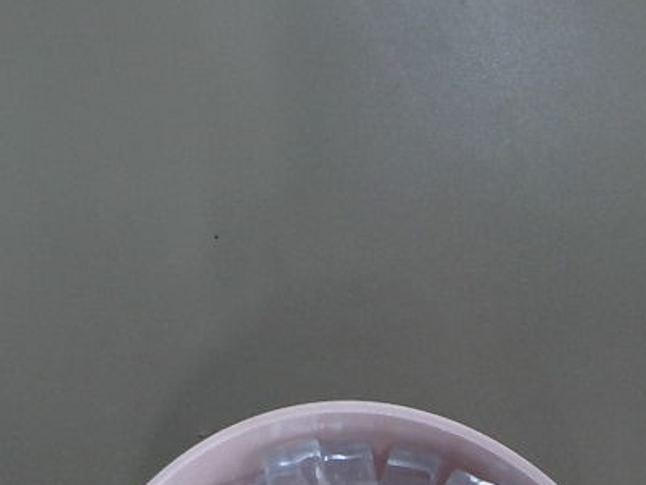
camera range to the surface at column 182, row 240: 0.382 metres
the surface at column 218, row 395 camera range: 0.362 metres
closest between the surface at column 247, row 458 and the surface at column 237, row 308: the surface at column 247, row 458
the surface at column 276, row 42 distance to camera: 0.393 metres
